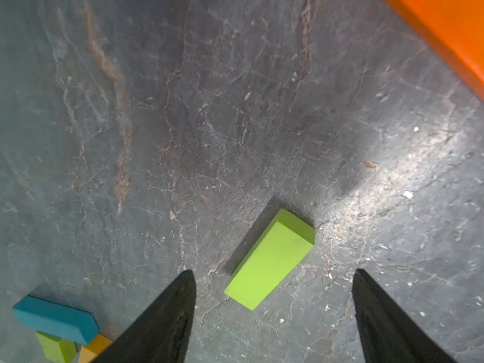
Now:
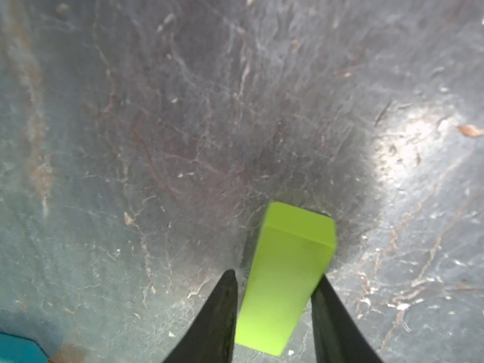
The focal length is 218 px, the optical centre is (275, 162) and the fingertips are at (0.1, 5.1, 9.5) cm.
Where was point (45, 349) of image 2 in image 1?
[98, 321]
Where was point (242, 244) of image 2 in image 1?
[244, 233]
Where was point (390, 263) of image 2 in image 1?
[340, 247]
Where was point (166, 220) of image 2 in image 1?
[197, 216]
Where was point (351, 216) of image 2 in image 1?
[311, 214]
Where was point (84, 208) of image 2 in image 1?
[145, 208]
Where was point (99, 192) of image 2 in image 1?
[156, 198]
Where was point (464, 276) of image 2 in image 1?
[388, 256]
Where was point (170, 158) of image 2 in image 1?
[201, 177]
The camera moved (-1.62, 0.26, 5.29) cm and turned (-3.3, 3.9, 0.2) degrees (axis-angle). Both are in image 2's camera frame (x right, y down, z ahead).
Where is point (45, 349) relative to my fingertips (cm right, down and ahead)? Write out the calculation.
Match in image 1: (98, 321)
Lens distortion: small
Without the rotation = (98, 321) rotated by (3.3, -3.9, -0.2) degrees = (80, 312)
Shift in y = 312 - 349 = -37 px
Pixels from centre = 312 - 162 = 150 px
Depth = (focal length × move down - pixels from centre × move ahead) / shift = (218 × 0.26 - 150 × 5.29) / (-37) = (56.68 - 793.5) / (-37) = -736.82 / (-37) = 19.9 cm
Right of the camera ≈ -20.9 cm
Down from the camera ≈ 15.9 cm
From the fingertips = (right, down, depth) - fingertips = (-20.9, 15.9, 19.9) - (0.1, 5.1, 9.5) = (-21.0, 10.8, 10.4) cm
Between the fingers? no
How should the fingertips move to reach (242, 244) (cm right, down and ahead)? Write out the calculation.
Match in image 1: (244, 233)
Lens distortion: small
Without the rotation = (244, 233) rotated by (3.3, -3.9, -0.2) degrees = (230, 220)
Shift in y = 220 - 244 = -24 px
Pixels from centre = 220 - 162 = 58 px
Depth = (focal length × move down - pixels from centre × move ahead) / shift = (218 × 0.26 - 58 × 5.29) / (-24) = (56.68 - 306.82) / (-24) = -250.14 / (-24) = 10.4 cm
Right of the camera ≈ -1.6 cm
Down from the camera ≈ 3.6 cm
From the fingertips = (right, down, depth) - fingertips = (-1.6, 3.6, 10.4) - (0.1, 5.1, 9.5) = (-1.7, -1.5, 0.9) cm
Between the fingers? maybe
